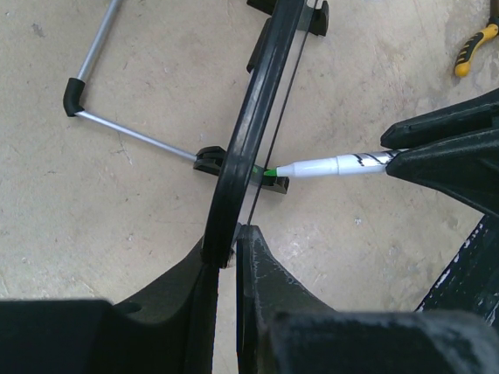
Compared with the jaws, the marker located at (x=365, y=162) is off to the right.
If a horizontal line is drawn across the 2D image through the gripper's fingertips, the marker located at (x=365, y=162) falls above it.
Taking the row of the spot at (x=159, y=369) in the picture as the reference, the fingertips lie above it.
